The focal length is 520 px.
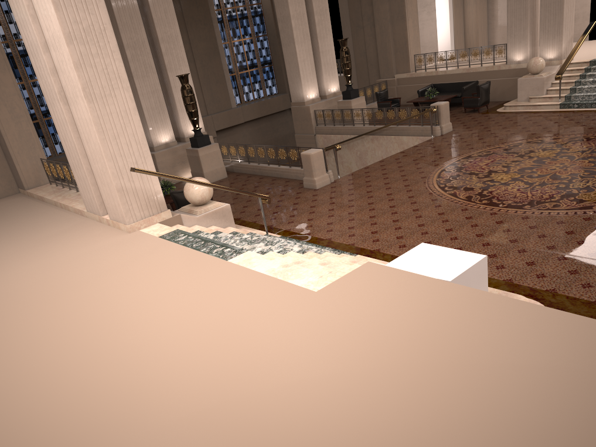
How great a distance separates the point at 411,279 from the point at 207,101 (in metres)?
20.0

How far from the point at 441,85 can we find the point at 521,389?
1743cm

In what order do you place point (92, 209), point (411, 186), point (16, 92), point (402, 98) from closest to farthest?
point (92, 209) → point (411, 186) → point (16, 92) → point (402, 98)

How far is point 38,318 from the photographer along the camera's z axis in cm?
552

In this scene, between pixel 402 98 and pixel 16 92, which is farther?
pixel 402 98

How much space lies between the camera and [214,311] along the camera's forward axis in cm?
494

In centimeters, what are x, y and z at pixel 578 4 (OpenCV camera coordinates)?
(1058, -821, 2057)

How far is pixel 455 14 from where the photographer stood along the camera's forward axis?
22.9 m

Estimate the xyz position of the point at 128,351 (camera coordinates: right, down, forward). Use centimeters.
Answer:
(-151, 114, 451)

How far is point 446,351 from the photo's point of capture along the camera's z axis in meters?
3.68

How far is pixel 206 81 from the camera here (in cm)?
2316

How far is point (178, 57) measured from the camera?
15.0 metres

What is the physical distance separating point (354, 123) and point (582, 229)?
1031cm

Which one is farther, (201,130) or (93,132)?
(201,130)

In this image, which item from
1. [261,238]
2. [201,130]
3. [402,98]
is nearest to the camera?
[261,238]

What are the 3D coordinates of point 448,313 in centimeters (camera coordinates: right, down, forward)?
(123, 74, 416)

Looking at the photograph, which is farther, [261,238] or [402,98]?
[402,98]

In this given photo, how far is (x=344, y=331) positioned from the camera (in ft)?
13.7

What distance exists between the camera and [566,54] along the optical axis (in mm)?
16206

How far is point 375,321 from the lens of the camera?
4236 mm

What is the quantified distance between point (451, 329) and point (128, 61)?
12670 millimetres

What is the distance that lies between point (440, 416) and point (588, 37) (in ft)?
71.8

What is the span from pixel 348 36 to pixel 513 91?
7.67 metres
